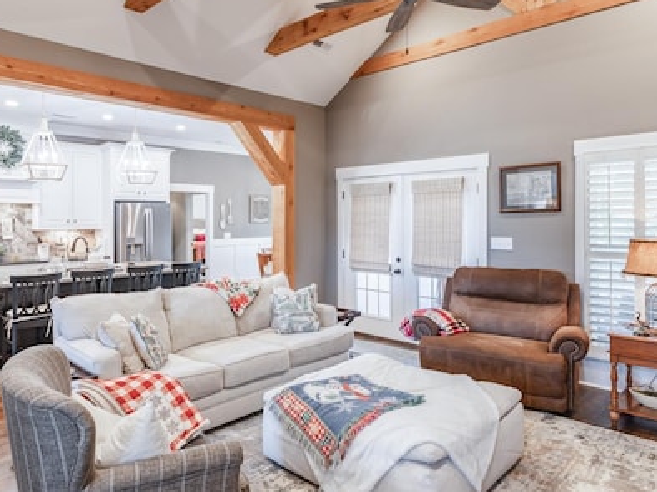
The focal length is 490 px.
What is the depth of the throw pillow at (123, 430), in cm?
164.3
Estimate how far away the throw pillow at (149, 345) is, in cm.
348.5
